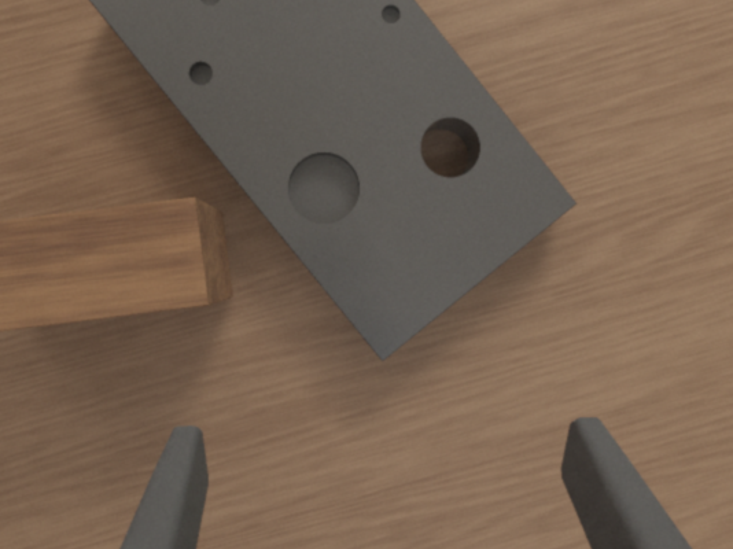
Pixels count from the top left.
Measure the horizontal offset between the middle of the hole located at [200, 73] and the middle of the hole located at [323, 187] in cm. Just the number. 7.1
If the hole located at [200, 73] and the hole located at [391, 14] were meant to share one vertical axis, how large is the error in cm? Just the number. 8.5
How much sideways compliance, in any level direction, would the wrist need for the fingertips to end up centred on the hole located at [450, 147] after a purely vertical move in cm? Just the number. 9.4
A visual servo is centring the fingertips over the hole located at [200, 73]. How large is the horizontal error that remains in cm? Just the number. 13.1
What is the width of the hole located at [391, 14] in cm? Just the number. 0.8
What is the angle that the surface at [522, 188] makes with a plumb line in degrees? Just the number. 90
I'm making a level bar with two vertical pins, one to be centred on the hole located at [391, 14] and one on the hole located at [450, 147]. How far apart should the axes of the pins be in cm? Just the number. 6.2
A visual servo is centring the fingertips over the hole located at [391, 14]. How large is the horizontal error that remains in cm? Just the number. 14.2
